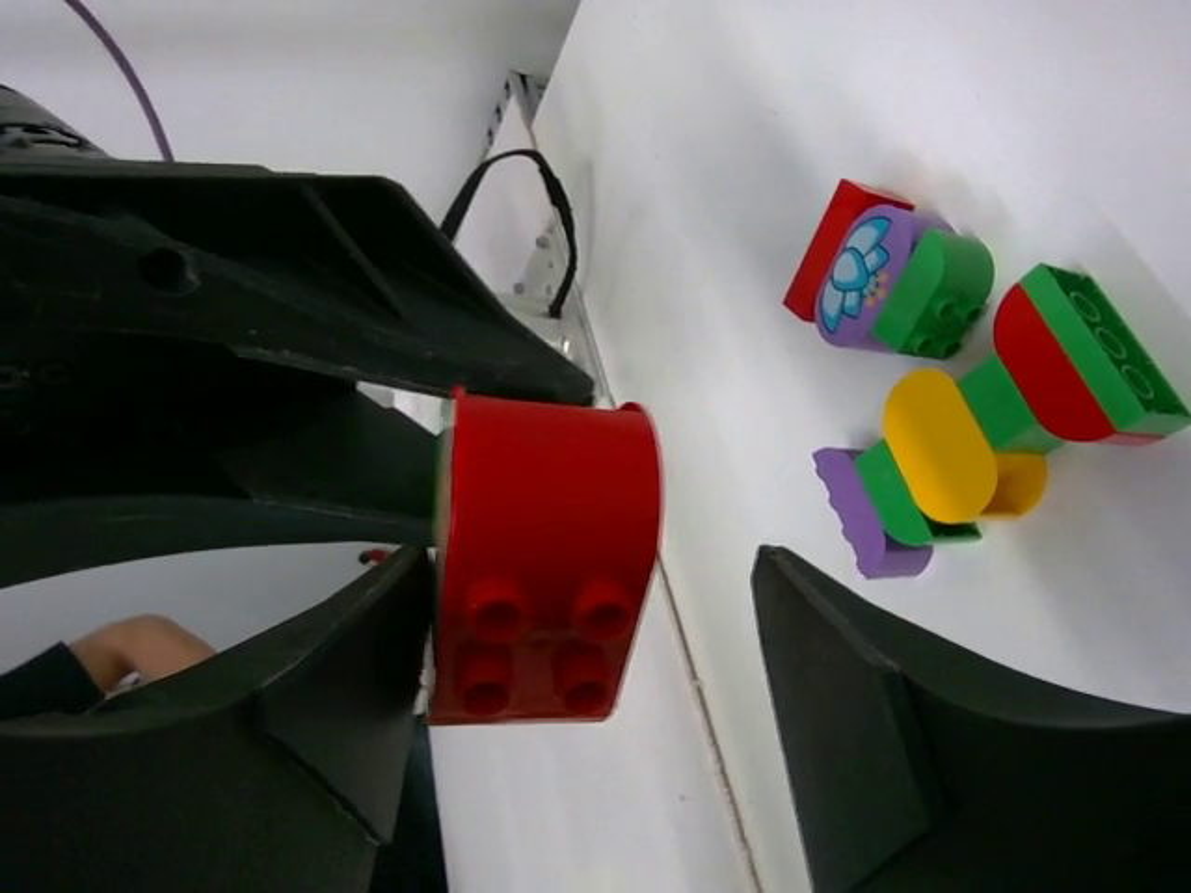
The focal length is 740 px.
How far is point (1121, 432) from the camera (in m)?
0.23
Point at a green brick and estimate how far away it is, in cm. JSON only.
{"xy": [1126, 382], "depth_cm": 22.4}
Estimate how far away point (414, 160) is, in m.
0.87
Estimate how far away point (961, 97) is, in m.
0.31
